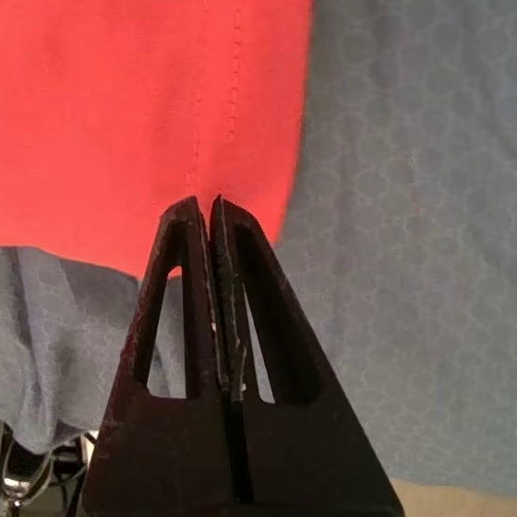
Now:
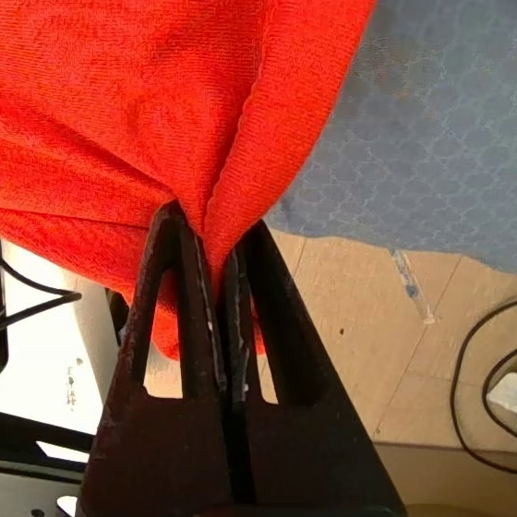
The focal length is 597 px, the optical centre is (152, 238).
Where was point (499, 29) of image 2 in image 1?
[491, 378]
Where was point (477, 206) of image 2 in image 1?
[501, 477]
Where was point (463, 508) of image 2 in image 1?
out of view
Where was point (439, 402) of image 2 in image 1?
out of view
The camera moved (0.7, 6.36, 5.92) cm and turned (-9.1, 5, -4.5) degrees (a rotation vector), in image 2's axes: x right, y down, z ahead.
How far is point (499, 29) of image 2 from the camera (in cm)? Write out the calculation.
Match in image 1: (491, 378)
Lens distortion: too large to triangulate
Depth by eye ≈ 12.4 cm
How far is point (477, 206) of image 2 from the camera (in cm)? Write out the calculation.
Match in image 1: (501, 477)
Lens distortion: too large to triangulate
Depth by eye ≈ 15.7 cm
